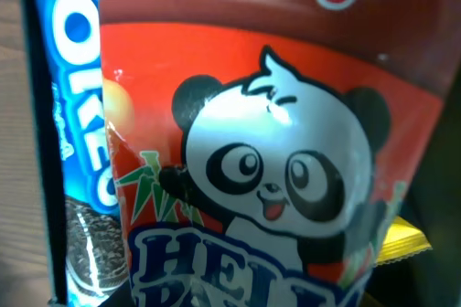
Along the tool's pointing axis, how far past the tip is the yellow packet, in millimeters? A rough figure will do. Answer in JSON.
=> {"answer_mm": 48}
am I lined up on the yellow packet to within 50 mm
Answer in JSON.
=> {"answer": false}
